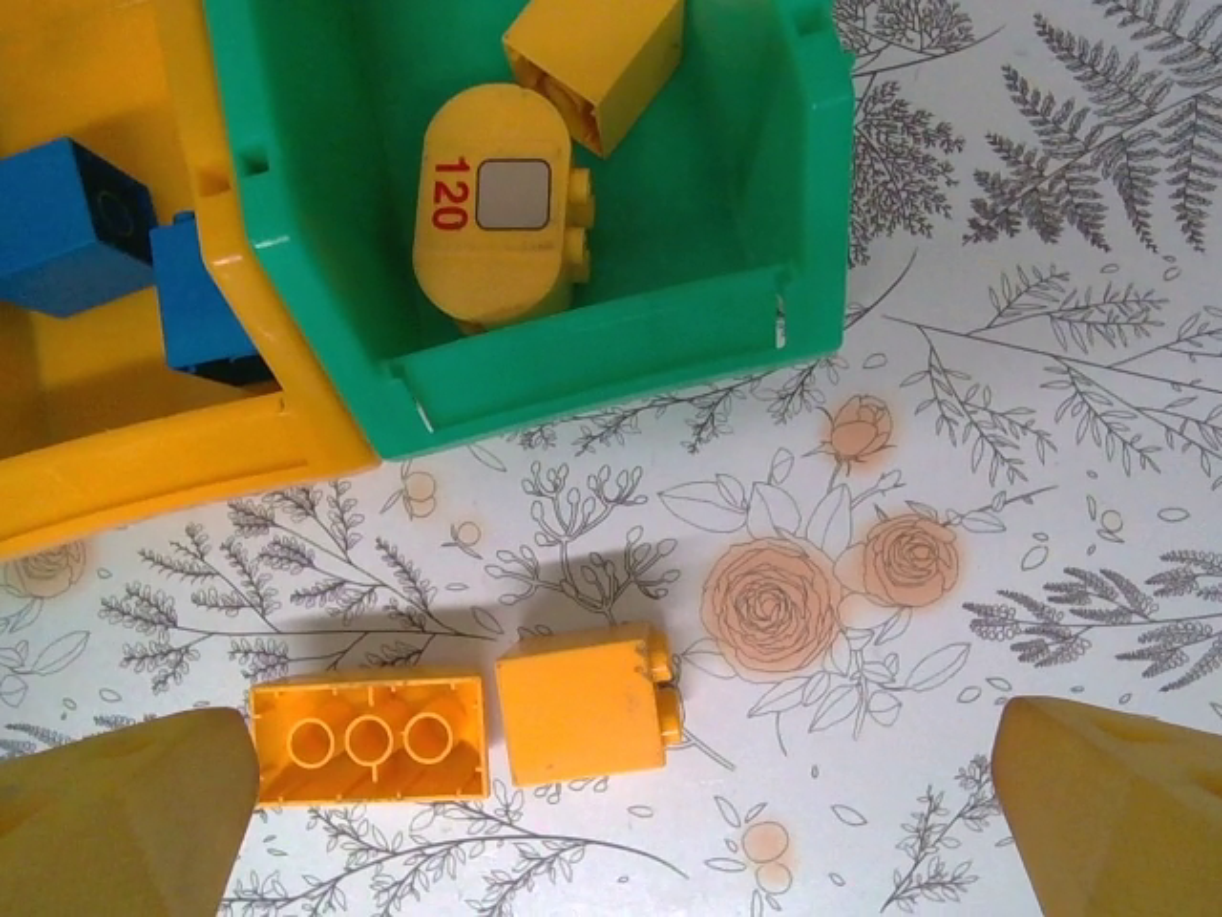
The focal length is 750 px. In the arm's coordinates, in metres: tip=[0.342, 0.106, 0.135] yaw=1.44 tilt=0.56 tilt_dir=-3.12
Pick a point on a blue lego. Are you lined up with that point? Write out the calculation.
Blue lego: pixel (79, 218)
Spot straight below the gripper: (658, 642)
Error right in the image ≈ -0.151 m
Error up in the image ≈ 0.113 m
Image right, in the arm's axes = (cos(yaw), sin(yaw)) = (cos(1.44), sin(1.44)) = (0.130, 0.991)
Image up, in the arm's axes = (-sin(yaw), cos(yaw)) = (-0.991, 0.130)
Move = error right × image right + error up × image up = -0.151 × (0.130, 0.991) + 0.113 × (-0.991, 0.130) = (-0.132, -0.135) m
Goal = tip + move = (0.342, 0.106) + (-0.132, -0.135) = (0.210, -0.029) m
Distance to move = √((-0.132)² + (-0.135)²) = 0.189 m
Lined up (within 0.02 m)? 0.189 ≥ 0.02, so no
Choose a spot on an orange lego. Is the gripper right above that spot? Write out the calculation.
Orange lego: pixel (587, 698)
Spot straight below the gripper: (658, 642)
Error right in the image ≈ -0.018 m
Error up in the image ≈ -0.012 m
Image right, in the arm's axes = (cos(yaw), sin(yaw)) = (cos(1.44), sin(1.44)) = (0.130, 0.991)
Image up, in the arm's axes = (-sin(yaw), cos(yaw)) = (-0.991, 0.130)
Move = error right × image right + error up × image up = -0.018 × (0.130, 0.991) + (-0.012) × (-0.991, 0.130) = (0.010, -0.019) m
Goal = tip + move = (0.342, 0.106) + (0.010, -0.019) = (0.352, 0.087) m
Distance to move = √(0.010² + (-0.019)²) = 0.021 m
Lined up (within 0.02 m)? 0.021 ≥ 0.02, so no
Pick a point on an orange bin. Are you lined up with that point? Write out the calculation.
Orange bin: pixel (111, 438)
Spot straight below the gripper: (658, 642)
Error right in the image ≈ -0.131 m
Error up in the image ≈ 0.052 m
Image right, in the arm's axes = (cos(yaw), sin(yaw)) = (cos(1.44), sin(1.44)) = (0.130, 0.991)
Image up, in the arm's axes = (-sin(yaw), cos(yaw)) = (-0.991, 0.130)
Move = error right × image right + error up × image up = -0.131 × (0.130, 0.991) + 0.052 × (-0.991, 0.130) = (-0.069, -0.123) m
Goal = tip + move = (0.342, 0.106) + (-0.069, -0.123) = (0.273, -0.017) m
Distance to move = √((-0.069)² + (-0.123)²) = 0.141 m
Lined up (within 0.02 m)? 0.141 ≥ 0.02, so no
